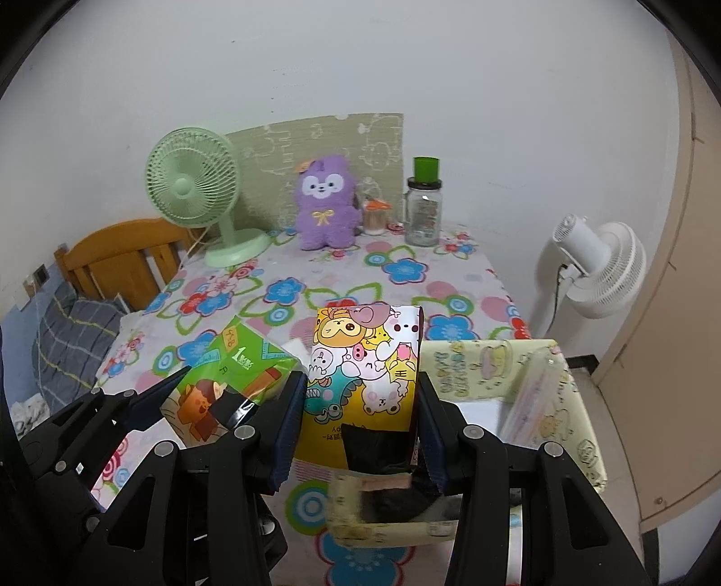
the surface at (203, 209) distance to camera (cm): 45
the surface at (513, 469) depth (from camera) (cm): 6
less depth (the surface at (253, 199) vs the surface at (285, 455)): surface at (285, 455)
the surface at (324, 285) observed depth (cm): 48
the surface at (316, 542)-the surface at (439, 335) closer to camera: surface at (316, 542)
